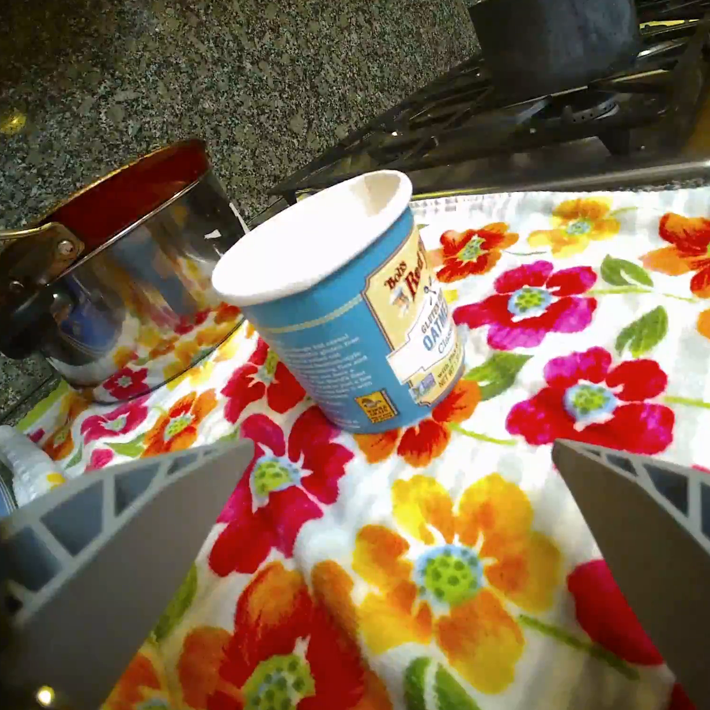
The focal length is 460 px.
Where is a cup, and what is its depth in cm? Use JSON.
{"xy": [332, 279], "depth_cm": 14.5}
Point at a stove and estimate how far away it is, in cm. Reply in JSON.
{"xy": [655, 123], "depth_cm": 27.6}
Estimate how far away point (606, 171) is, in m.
0.288
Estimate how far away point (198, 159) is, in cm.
31.4
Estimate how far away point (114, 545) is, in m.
0.066
